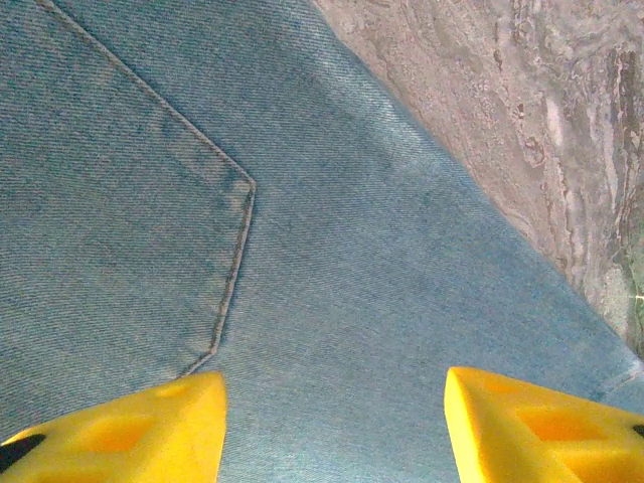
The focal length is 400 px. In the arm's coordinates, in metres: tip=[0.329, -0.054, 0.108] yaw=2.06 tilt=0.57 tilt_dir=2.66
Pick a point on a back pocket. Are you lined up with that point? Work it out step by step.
Back pocket: at (120, 232)
Where the gripper would land: (244, 304)
Offset right in the picture ≈ -0.044 m
Offset up in the picture ≈ 0.032 m
Picture right, in the arm's axes = (cos(yaw), sin(yaw)) = (cos(2.06), sin(2.06)) = (-0.470, 0.883)
Picture up, in the arm's axes = (-sin(yaw), cos(yaw)) = (-0.883, -0.470)
Move = offset right × picture right + offset up × picture up = -0.044 × (-0.470, 0.883) + 0.032 × (-0.883, -0.470) = (-0.008, -0.054) m
New position = tip + move = (0.329, -0.054) + (-0.008, -0.054) = (0.321, -0.108) m
Length of the move = √((-0.008)² + (-0.054)²) = 0.055 m
Lined up (within 0.02 m)? 0.055 ≥ 0.02, so no
